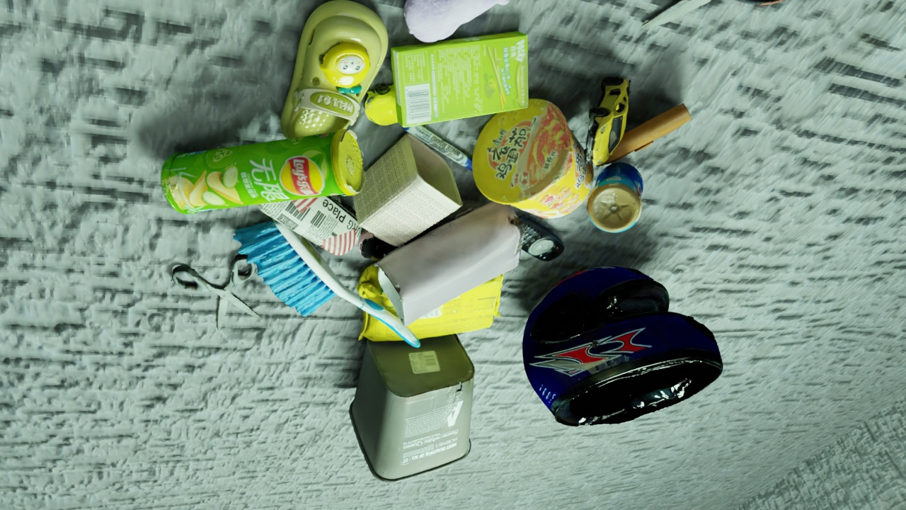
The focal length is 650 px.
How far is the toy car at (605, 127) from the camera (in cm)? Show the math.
Edge pixels: (613, 76), (602, 165)
True span across the line of sight: about 11.0 cm
Apparent span = sqrt((613 - 602)^2 + (165 - 76)^2) = 90 px
Distance from the camera = focal length * true span / apparent span = 650 * 11.0 / 90 = 79.4 cm
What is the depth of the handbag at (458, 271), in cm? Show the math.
Edge pixels: (383, 292), (517, 221)
True span across the line of sight: about 21.1 cm
Apparent span = sqrt((517 - 383)^2 + (292 - 221)^2) = 152 px
Distance from the camera = focal length * true span / apparent span = 650 * 21.1 / 152 = 90.2 cm
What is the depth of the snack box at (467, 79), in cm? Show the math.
Edge pixels: (394, 86), (527, 68)
True span across the line of sight: about 15.3 cm
Apparent span = sqrt((527 - 394)^2 + (86 - 68)^2) = 134 px
Distance from the camera = focal length * true span / apparent span = 650 * 15.3 / 134 = 74.2 cm
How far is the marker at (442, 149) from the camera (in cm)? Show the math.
Edge pixels: (406, 127), (471, 169)
True span across the line of sight: about 10.1 cm
Apparent span = sqrt((471 - 406)^2 + (169 - 127)^2) = 77 px
Distance from the camera = focal length * true span / apparent span = 650 * 10.1 / 77 = 85.3 cm
